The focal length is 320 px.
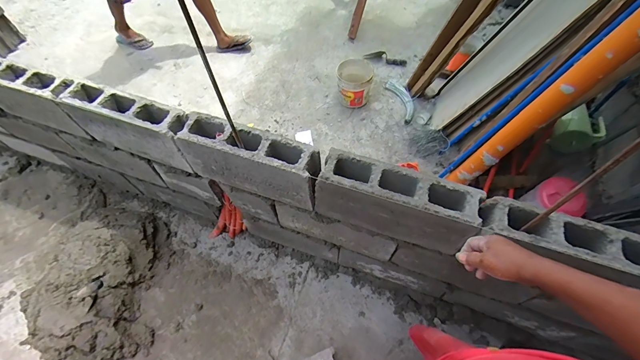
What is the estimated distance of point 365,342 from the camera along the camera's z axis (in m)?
1.240

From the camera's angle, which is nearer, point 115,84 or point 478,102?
point 478,102

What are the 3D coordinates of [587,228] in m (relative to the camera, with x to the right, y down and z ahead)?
(0.580, 0.105, 0.693)

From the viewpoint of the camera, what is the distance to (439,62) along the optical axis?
1.654 meters

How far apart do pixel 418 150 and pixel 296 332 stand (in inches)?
41.16

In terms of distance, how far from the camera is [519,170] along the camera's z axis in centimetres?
158.9

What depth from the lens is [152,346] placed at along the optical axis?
123.2 cm

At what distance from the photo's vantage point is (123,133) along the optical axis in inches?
37.83

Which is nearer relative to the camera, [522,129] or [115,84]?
[522,129]

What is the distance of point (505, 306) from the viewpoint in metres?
1.067

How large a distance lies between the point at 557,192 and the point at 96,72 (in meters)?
2.569

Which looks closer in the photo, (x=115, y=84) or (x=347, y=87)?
(x=347, y=87)

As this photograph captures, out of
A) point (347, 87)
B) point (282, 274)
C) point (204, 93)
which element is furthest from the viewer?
point (204, 93)

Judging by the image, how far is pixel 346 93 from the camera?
1.773 m

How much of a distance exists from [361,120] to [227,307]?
118.0cm

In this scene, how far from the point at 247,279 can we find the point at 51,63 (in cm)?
198.2

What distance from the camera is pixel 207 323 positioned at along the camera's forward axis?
4.204 ft

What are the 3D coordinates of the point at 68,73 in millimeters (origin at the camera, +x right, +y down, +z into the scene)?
(-1592, -673, 2026)

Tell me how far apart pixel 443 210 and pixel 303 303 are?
2.636 ft

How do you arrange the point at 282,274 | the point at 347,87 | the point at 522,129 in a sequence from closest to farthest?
the point at 522,129 < the point at 282,274 < the point at 347,87

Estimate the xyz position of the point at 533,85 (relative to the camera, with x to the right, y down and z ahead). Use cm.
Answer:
(75.9, -33.6, 113.5)

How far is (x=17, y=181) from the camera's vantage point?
5.351 feet

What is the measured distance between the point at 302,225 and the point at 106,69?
6.088 feet
